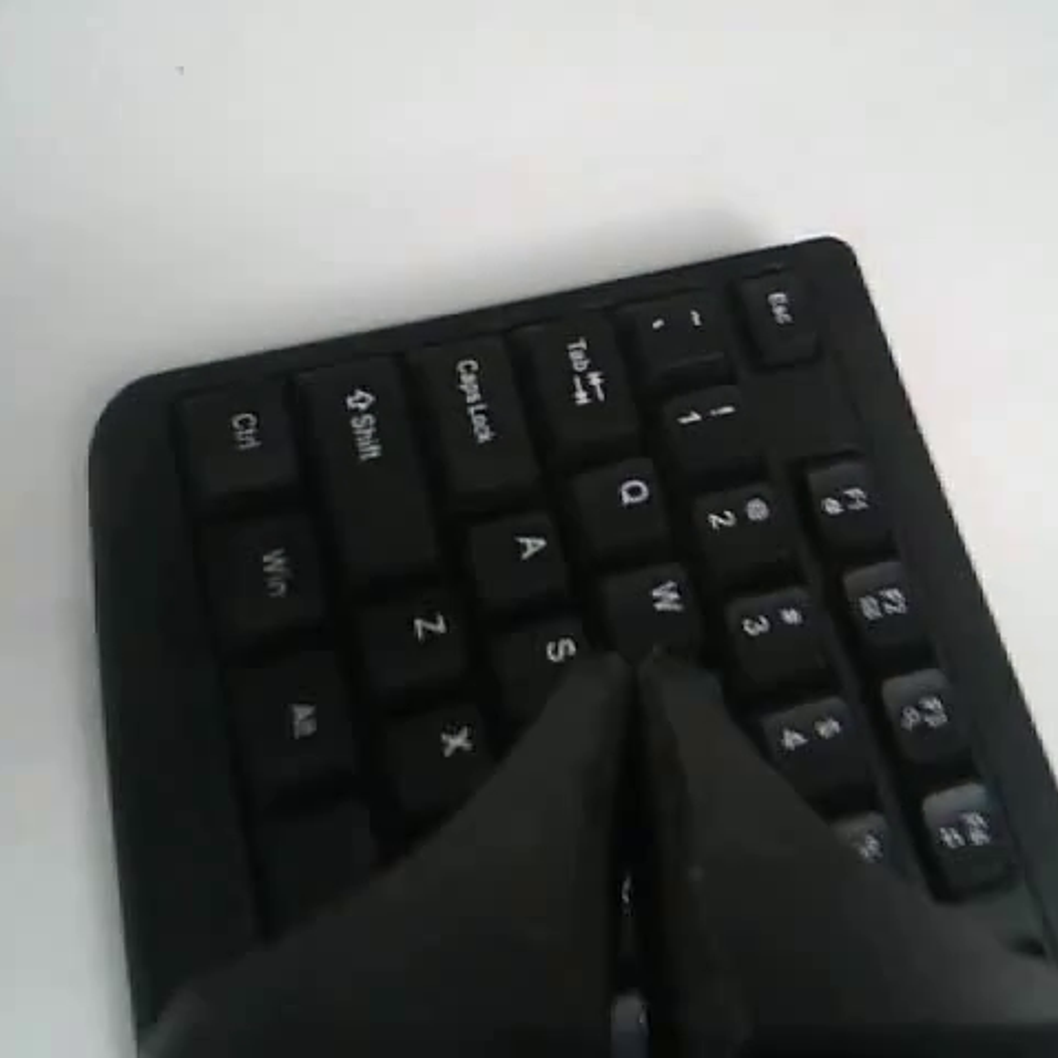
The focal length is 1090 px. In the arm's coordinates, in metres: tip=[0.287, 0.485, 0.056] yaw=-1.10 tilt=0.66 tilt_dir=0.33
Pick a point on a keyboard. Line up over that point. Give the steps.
Keyboard: pixel (364, 538)
Spot straight below the gripper: (572, 799)
Gap right in the image ≈ -0.037 m
Gap up in the image ≈ 0.040 m
Image right, in the arm's axes = (cos(yaw), sin(yaw)) = (cos(-1.10), sin(-1.10)) = (0.454, -0.891)
Image up, in the arm's axes = (-sin(yaw), cos(yaw)) = (0.891, 0.454)
Move = gap right × image right + gap up × image up = -0.037 × (0.454, -0.891) + 0.040 × (0.891, 0.454) = (0.019, 0.051) m
Target = tip + move = (0.287, 0.485) + (0.019, 0.051) = (0.306, 0.536) m
Length of the move = √(0.019² + 0.051²) = 0.054 m
Already lined up (within 0.02 m)? 0.054 ≥ 0.02, so no
